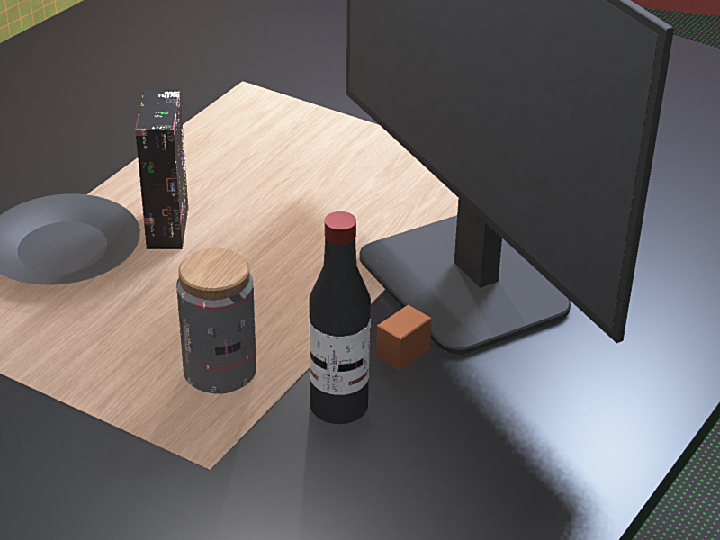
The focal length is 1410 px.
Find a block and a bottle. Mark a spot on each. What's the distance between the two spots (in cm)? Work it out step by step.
Block: pixel (403, 337), depth ~ 147.9 cm
Bottle: pixel (339, 328), depth ~ 136.1 cm
Offset in the image plane ~ 6.7 cm
Depth offset = 147.9 - 136.1 = 11.8 cm
Straight-line distance = sqrt(offset in the image plane**2 + depth offset**2) = sqrt(6.7**2 + 11.8**2) = 13.6 cm
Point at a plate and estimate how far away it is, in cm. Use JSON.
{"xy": [65, 238], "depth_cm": 167.9}
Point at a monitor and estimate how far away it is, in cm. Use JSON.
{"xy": [515, 155], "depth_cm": 143.5}
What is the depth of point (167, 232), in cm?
165.6
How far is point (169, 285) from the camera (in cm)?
161.5
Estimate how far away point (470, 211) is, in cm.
157.3
